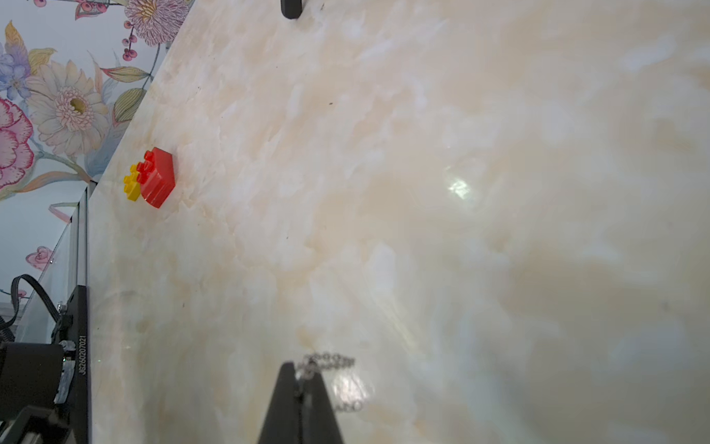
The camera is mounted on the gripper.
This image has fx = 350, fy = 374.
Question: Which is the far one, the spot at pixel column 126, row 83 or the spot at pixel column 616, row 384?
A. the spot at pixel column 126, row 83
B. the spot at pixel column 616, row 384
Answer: A

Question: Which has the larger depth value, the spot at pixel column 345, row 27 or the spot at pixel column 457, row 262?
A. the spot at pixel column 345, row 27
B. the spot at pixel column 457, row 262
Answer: A

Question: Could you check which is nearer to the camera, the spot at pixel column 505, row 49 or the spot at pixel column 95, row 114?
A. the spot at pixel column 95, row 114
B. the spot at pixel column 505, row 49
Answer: B

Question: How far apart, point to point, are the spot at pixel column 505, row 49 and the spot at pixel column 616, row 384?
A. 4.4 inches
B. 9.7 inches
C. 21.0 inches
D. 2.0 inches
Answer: A

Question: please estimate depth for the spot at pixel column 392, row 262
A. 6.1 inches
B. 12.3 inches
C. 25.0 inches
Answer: A

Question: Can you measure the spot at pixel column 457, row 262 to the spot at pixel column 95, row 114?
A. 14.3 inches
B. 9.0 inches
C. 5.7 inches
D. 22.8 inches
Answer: D

